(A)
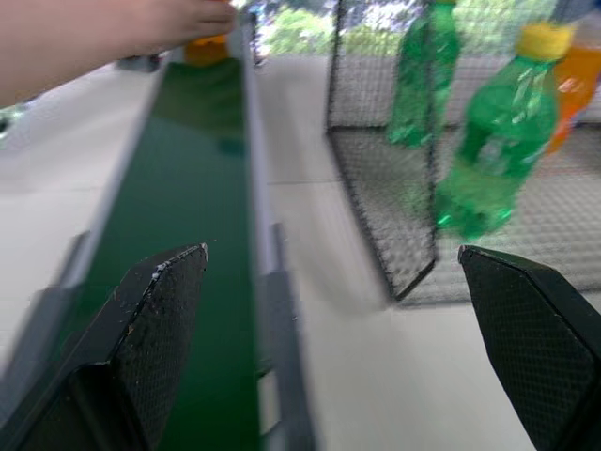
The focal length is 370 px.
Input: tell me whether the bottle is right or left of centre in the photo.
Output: right
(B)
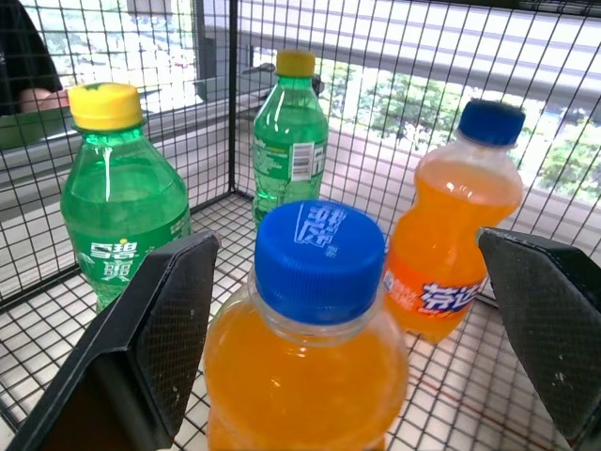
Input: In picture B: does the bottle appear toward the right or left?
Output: left
